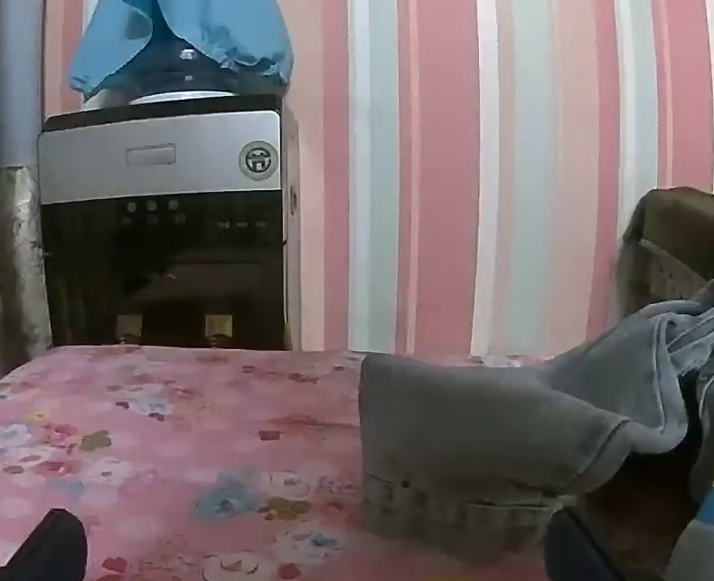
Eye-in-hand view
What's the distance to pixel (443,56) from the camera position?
98.6 cm

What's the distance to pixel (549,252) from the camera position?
105.9 cm

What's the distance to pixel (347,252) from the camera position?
106.5 cm

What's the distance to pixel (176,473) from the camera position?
33.7 cm

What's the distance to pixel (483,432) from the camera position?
24.7 cm

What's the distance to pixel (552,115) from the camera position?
100.4 cm

